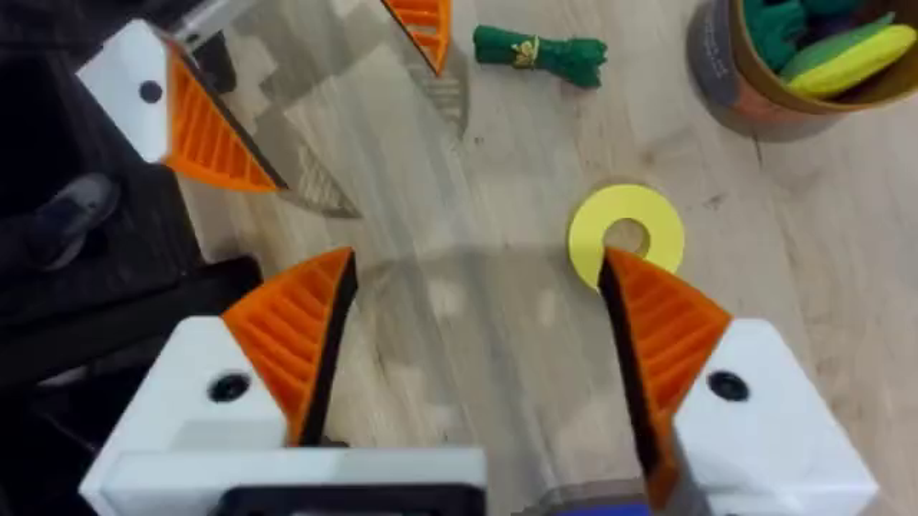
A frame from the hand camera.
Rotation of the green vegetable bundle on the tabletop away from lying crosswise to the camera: 4°
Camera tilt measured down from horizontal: 86°
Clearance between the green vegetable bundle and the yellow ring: 7.5 cm
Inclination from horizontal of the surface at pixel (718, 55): 83°
